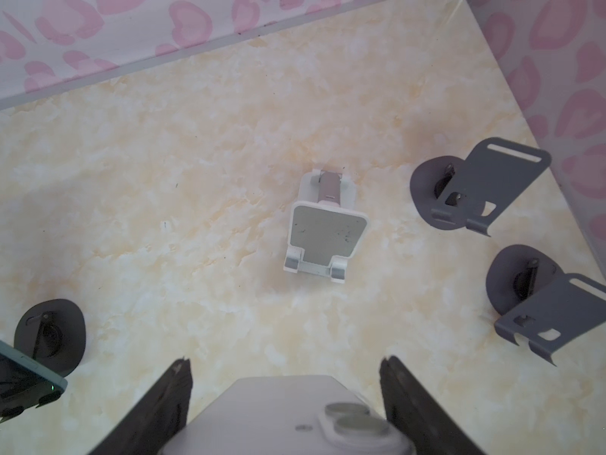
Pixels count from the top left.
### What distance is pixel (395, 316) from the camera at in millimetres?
287

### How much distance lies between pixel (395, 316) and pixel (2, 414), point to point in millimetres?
400

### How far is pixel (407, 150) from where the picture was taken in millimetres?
326

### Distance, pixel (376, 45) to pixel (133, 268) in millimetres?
413

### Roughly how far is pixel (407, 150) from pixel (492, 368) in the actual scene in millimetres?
240

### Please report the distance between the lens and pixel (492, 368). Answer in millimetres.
282

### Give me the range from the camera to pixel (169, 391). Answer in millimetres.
75

